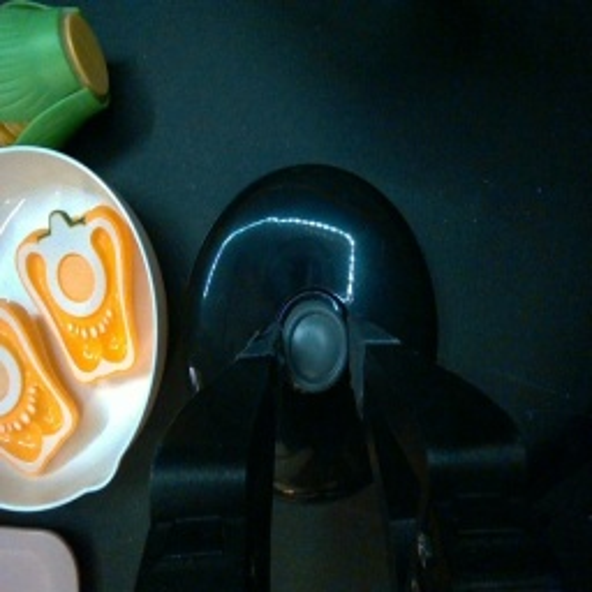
<question>Work out how far point (176, 526) is from the camera's viewpoint.</question>
<answer>Around 7.0 cm.</answer>
<question>what is distance of the grey knob near (315, 343) to the camera</question>
<answer>Around 13.0 cm.</answer>
<question>The pot lid near (301, 267) — depth?</question>
<answer>Around 15.5 cm.</answer>
<question>Point (398, 290) vs point (176, 343), which is nearer the lens?</question>
<answer>Point (398, 290).</answer>
<question>How far away from the viewer does point (84, 193) sit?</question>
<answer>Around 16.7 cm.</answer>
<question>Camera distance of point (181, 428)?</question>
<answer>Around 7.8 cm.</answer>
<question>Please tell me the depth of the pan near (58, 324) as seen from the camera.</question>
<answer>Around 16.5 cm.</answer>
